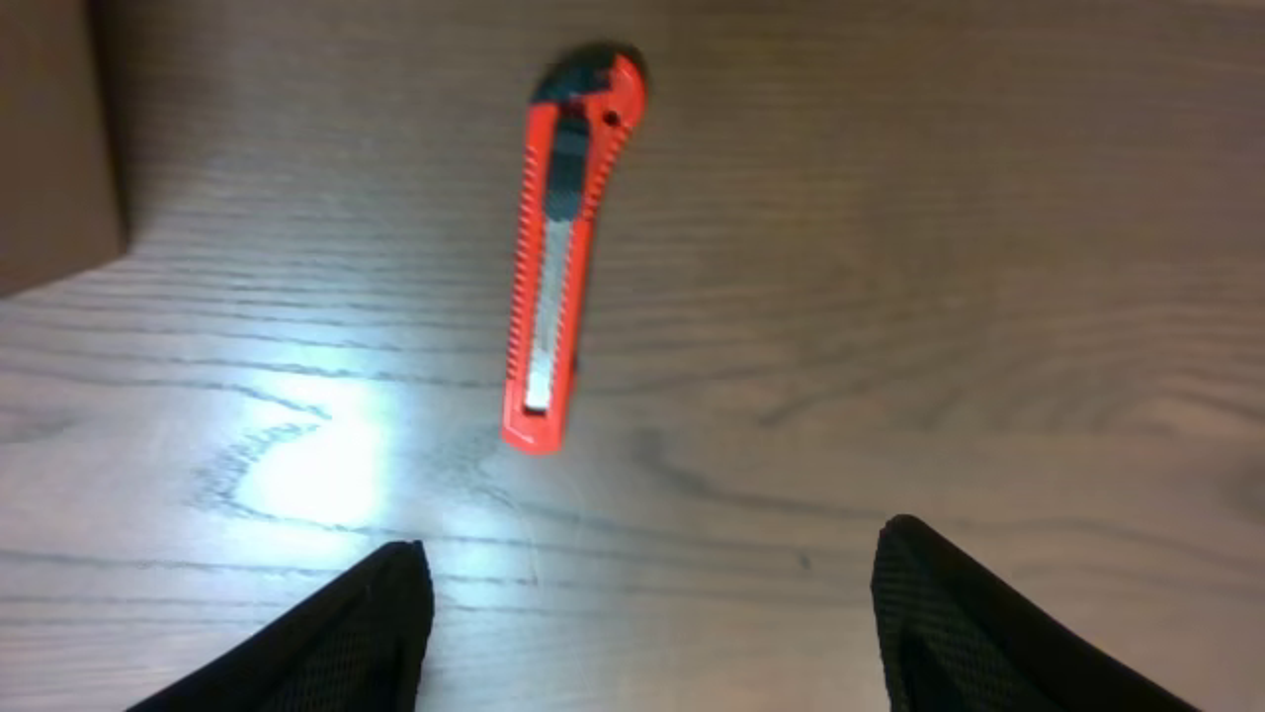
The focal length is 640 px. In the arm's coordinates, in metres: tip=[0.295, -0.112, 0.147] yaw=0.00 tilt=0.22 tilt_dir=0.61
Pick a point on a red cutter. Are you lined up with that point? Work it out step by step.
Red cutter: at (590, 95)
Where the gripper would land: (556, 325)
Gap right in the image: about 0.012 m
Gap up in the image: about 0.079 m
Image right, in the arm's axes = (cos(yaw), sin(yaw)) = (cos(0.00), sin(0.00)) = (1.000, 0.000)
Image up, in the arm's axes = (-sin(yaw), cos(yaw)) = (0.000, 1.000)
Move = gap right * image right + gap up * image up = 0.012 * (1.000, 0.000) + 0.079 * (0.000, 1.000) = (0.012, 0.079) m
Goal = tip + move = (0.295, -0.112) + (0.012, 0.079) = (0.307, -0.033) m
Length of the move = sqrt(0.012^2 + 0.079^2) = 0.080 m
Lined up (within 0.02 m)? 0.080 >= 0.02, so no
